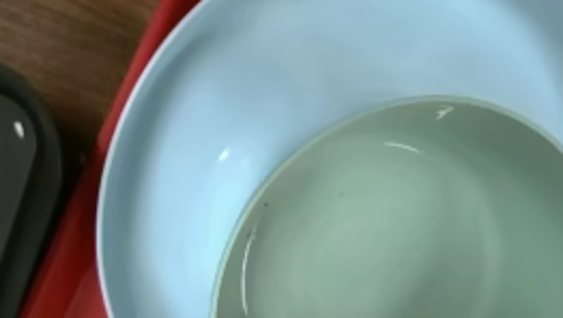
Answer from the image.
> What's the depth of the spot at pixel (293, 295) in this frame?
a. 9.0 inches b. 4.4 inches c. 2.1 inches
a
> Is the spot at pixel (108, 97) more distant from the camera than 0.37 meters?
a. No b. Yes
a
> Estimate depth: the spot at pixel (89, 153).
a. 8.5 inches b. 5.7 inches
a
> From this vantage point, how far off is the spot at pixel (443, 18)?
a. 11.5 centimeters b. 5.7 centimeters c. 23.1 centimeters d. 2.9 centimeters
c
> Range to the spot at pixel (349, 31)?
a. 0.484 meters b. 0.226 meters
b
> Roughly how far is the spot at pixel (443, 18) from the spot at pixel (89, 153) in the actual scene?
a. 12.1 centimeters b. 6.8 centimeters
a
